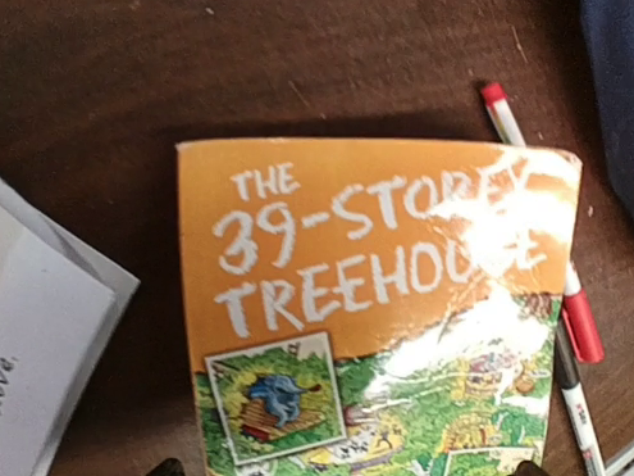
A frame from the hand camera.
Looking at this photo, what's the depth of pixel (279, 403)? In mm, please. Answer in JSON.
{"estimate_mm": 127}
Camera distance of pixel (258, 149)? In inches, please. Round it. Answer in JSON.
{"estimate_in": 5}
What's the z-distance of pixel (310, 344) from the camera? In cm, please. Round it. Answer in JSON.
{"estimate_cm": 13}
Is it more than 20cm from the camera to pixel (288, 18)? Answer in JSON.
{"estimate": false}
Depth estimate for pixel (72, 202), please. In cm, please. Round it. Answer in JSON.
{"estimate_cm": 13}
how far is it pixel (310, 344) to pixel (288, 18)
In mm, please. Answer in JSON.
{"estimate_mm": 117}
